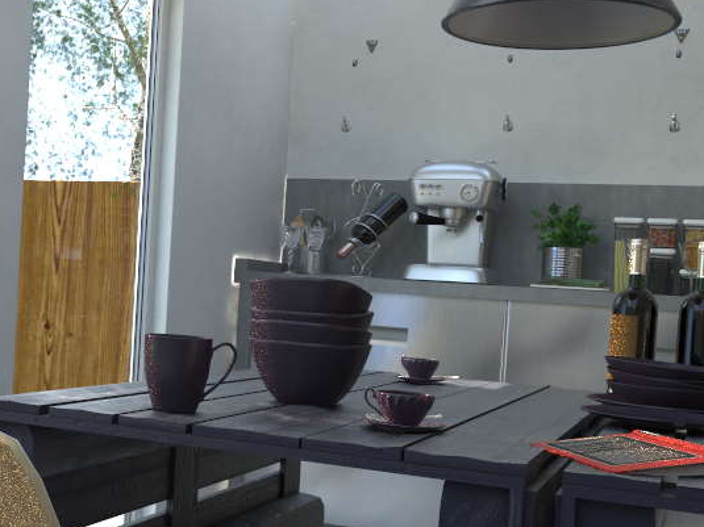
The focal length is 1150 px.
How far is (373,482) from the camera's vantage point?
173 inches

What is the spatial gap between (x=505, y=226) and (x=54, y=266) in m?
2.11

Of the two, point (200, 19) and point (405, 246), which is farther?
point (405, 246)

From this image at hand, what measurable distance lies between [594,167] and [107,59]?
207 centimetres

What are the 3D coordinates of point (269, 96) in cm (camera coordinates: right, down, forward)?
(-34, -70, 487)

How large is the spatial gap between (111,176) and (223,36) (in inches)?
36.4

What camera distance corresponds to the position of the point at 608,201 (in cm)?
476

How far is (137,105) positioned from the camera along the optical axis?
12.7 ft

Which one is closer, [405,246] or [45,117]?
[45,117]

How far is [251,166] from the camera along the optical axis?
472 centimetres

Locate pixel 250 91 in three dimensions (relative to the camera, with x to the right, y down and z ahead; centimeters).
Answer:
(-40, -69, 466)

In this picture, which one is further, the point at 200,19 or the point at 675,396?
the point at 200,19

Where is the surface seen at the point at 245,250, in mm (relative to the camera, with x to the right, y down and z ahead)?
(-431, -54, 4687)

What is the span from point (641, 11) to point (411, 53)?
2634 mm

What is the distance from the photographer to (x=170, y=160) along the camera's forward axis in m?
4.00

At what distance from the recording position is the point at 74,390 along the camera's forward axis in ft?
6.00

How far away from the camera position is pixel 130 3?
3782 millimetres

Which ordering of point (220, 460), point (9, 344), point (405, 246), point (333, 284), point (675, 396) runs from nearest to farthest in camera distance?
point (333, 284) < point (675, 396) < point (220, 460) < point (9, 344) < point (405, 246)

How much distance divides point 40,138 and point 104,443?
5.46ft

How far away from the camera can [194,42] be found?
13.5 feet

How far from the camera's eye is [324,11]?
5113mm

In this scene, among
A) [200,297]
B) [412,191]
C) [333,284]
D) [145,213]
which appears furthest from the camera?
[412,191]

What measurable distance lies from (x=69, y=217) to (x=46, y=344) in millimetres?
402
